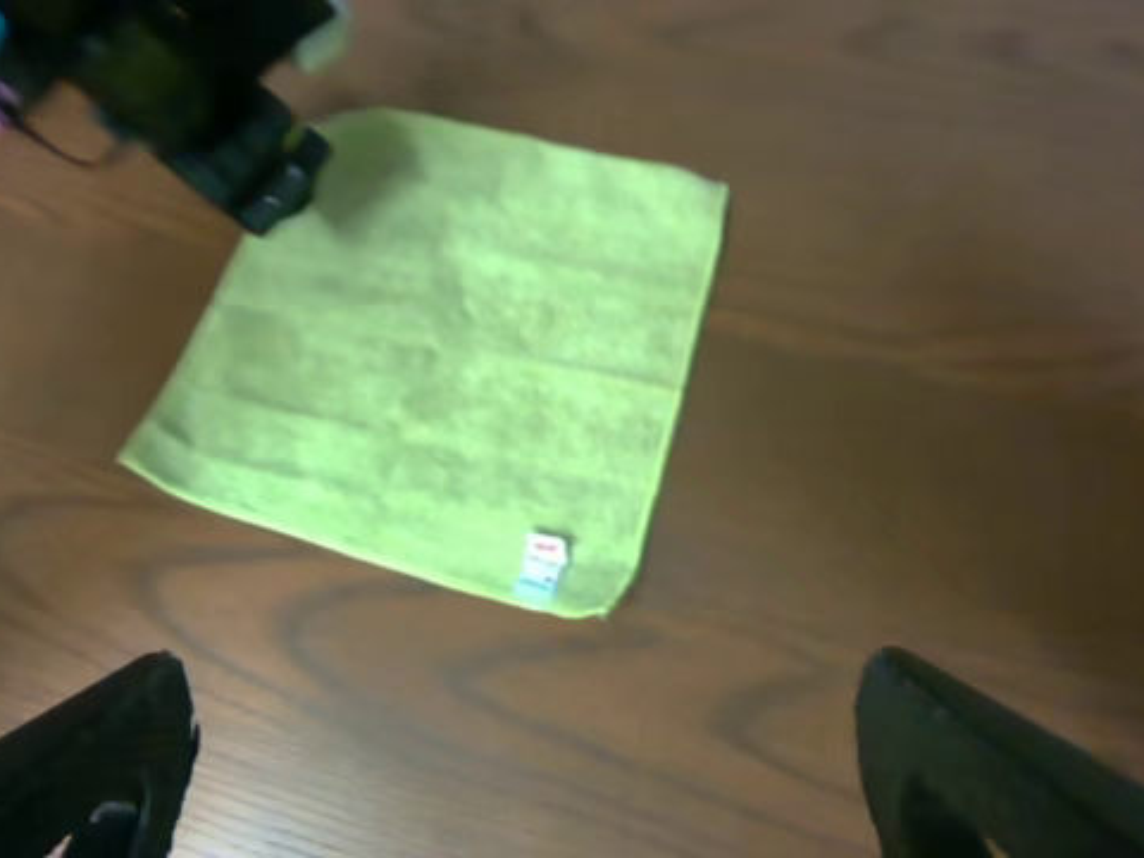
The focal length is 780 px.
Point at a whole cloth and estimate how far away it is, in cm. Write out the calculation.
Location: (449, 334)
Opposite edges: (218, 289), (680, 408)
Size in pixels = sqrt((680 - 218)**2 + (408 - 289)**2) = 477 px
Physical size ~ 30.7 cm
Depth = focal length * physical size / size in pixels = 780 * 30.7 / 477 = 50.2 cm
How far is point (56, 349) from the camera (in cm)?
50.6
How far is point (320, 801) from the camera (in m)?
0.382
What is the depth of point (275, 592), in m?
0.427
